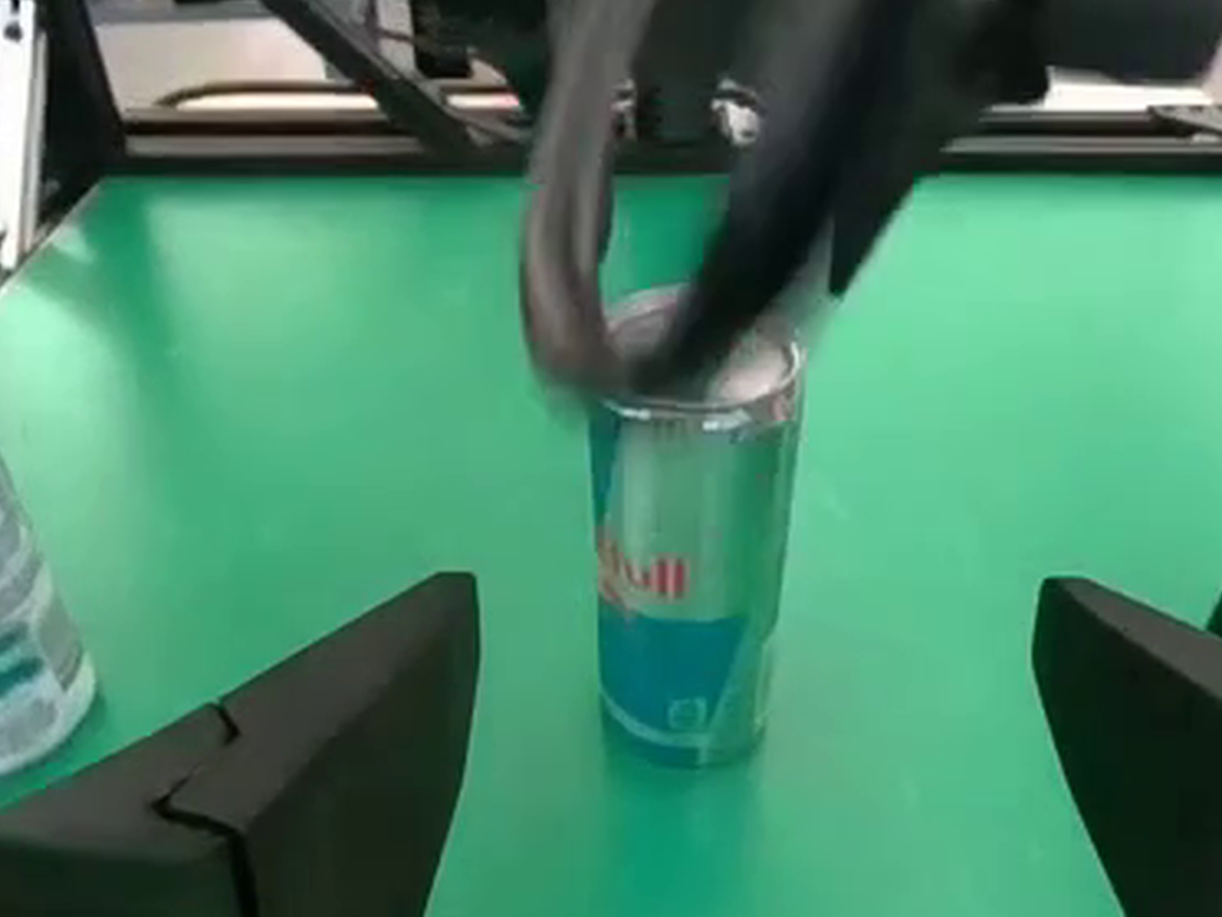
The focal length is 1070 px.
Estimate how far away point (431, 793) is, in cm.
9.2
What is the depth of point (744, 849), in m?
0.299
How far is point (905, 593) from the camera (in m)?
0.380
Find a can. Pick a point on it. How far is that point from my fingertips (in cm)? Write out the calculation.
Where the fingertips would meet: at (765, 622), depth ≈ 10.9 cm
Can: at (694, 583), depth ≈ 27.4 cm
Ahead = object depth - fingertip depth = 27.4 - 10.9 = 16.5 cm
Right of the fingertips ≈ -0.2 cm
Down from the fingertips ≈ 1.8 cm
Distance = √(ahead² + right² + down²) = √(16.5² + (-0.2)² + 1.8²) = 16.6 cm
